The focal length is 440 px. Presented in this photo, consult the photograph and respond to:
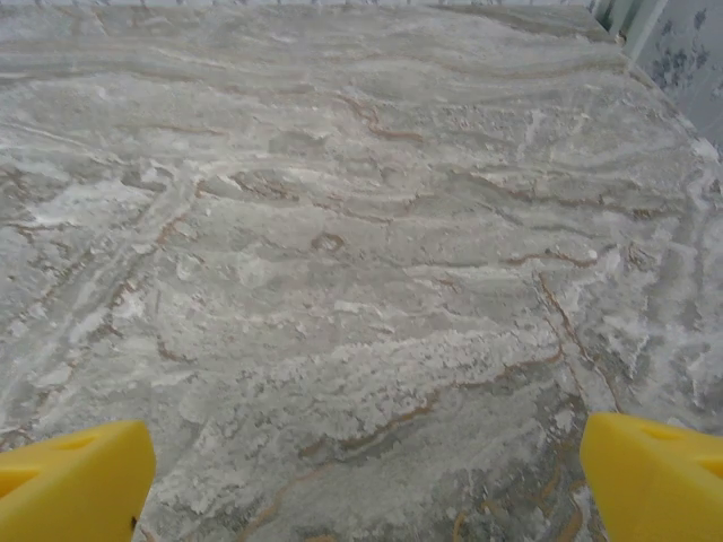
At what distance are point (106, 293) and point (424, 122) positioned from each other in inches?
7.62

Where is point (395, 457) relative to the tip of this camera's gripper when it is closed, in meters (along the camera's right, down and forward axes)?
(0.010, 0.027, 0.054)

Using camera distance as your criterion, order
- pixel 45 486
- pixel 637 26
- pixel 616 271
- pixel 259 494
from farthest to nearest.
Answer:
pixel 637 26
pixel 616 271
pixel 259 494
pixel 45 486

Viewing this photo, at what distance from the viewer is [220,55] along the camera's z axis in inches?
12.13

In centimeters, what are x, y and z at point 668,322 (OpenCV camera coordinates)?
(12.8, 2.1, 18.4)

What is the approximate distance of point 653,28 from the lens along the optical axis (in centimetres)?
38.9

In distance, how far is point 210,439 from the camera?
0.489 feet

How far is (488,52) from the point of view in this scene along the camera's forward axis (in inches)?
12.74

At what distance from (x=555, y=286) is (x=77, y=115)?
28.1 cm

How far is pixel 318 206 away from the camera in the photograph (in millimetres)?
219

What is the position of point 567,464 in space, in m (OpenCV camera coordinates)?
(0.069, 0.065, 0.147)

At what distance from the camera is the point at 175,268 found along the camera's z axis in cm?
19.3

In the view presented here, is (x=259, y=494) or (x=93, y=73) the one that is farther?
(x=93, y=73)

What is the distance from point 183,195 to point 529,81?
0.780 ft

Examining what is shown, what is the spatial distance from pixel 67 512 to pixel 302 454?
0.085 meters

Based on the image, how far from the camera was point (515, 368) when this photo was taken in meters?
0.169

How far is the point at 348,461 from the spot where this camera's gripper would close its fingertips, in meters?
0.060

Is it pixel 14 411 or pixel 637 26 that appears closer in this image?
pixel 14 411

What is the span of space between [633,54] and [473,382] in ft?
1.306

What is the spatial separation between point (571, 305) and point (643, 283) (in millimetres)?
39

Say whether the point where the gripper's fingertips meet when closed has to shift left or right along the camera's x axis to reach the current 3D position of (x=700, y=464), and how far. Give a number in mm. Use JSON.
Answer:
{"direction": "right", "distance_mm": 52}

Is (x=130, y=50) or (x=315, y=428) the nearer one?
(x=315, y=428)

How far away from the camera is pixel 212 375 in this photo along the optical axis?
0.163 m

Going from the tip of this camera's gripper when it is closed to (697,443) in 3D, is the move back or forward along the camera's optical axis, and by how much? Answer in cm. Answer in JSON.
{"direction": "back", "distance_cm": 1.9}

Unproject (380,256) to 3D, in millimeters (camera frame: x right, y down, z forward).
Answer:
(8, -7, 201)

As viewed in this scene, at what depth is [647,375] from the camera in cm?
16.8

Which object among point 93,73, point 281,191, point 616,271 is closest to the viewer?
point 616,271
